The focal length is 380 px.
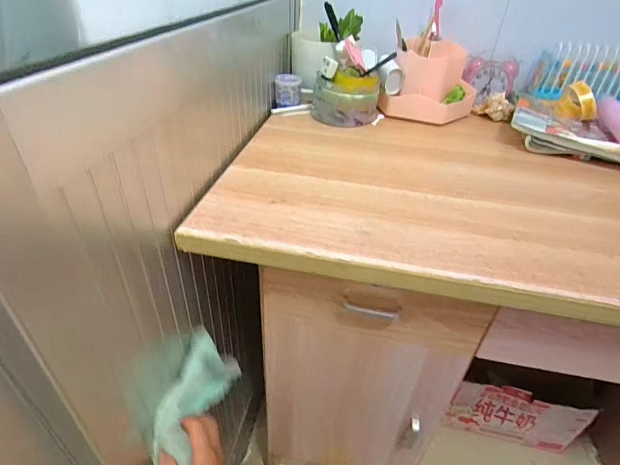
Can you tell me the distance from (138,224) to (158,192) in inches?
1.66

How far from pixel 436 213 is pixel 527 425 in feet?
2.382

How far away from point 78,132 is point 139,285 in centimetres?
14.6

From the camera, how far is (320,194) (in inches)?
18.85

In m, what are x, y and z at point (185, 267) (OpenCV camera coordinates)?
(-0.151, 0.043, 0.461)

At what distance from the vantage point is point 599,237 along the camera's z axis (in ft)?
1.400

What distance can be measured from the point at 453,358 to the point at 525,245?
0.560 feet

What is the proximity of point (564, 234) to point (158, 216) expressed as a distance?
1.458ft

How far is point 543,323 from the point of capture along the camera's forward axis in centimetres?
41.9

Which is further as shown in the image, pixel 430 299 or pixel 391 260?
pixel 430 299

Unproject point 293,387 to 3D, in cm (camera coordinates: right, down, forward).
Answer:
(-2.5, 24.2, 59.6)

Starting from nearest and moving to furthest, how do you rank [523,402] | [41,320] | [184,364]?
[41,320], [184,364], [523,402]

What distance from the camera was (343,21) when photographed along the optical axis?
2.373 ft

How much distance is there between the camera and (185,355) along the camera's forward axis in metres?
0.488

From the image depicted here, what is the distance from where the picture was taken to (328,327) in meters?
0.494

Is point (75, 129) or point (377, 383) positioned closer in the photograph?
point (75, 129)

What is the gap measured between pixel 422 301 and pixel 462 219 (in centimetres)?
10.8

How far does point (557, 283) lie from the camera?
14.47 inches

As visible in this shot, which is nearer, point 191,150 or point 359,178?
point 191,150

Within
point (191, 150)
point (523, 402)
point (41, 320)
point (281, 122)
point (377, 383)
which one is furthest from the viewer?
point (523, 402)

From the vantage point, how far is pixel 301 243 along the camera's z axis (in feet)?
1.317

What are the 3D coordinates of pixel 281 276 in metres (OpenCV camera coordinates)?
(-0.034, 0.054, 0.460)

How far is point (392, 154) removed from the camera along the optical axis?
0.588m
